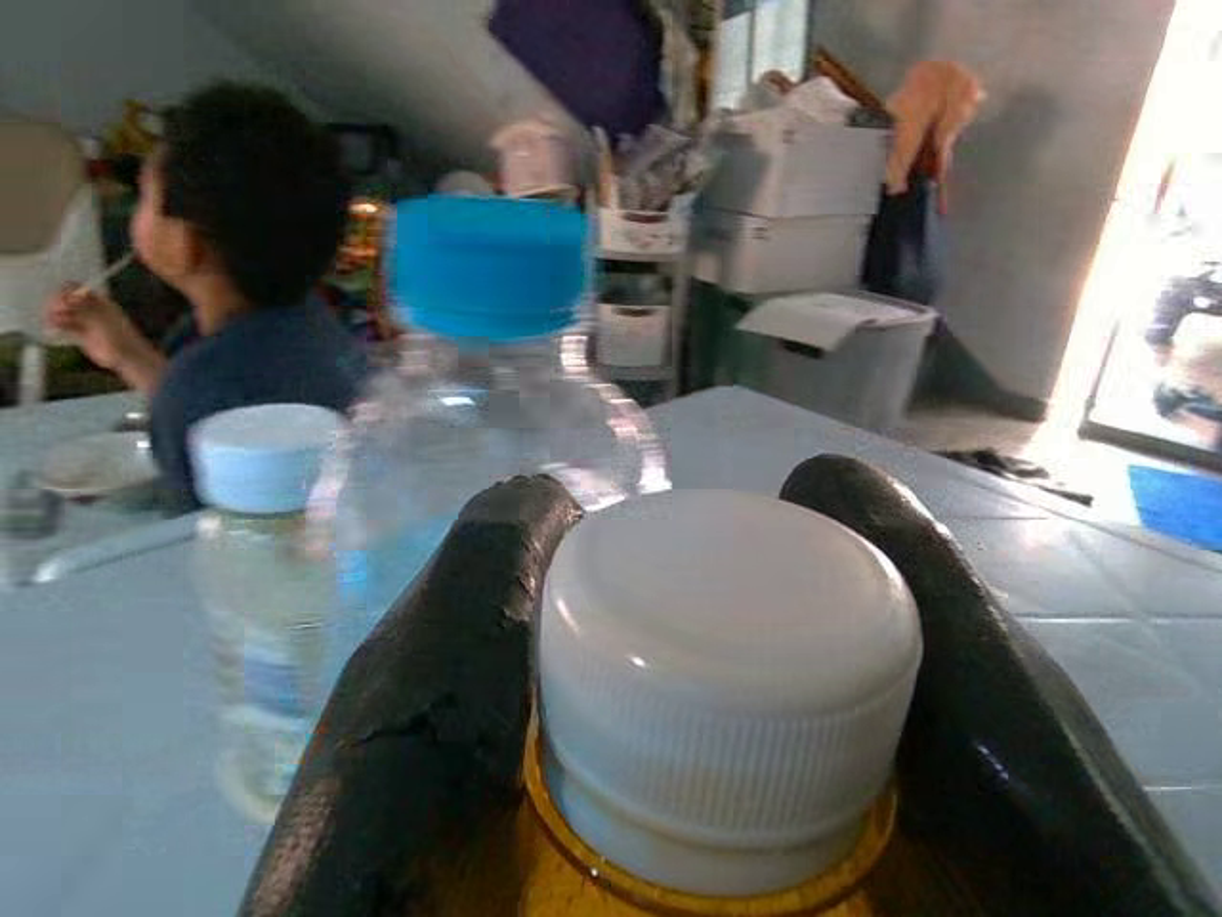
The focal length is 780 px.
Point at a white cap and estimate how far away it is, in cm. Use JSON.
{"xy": [732, 639], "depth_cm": 5.6}
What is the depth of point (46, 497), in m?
0.94
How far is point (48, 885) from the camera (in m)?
0.23
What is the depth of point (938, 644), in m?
0.06
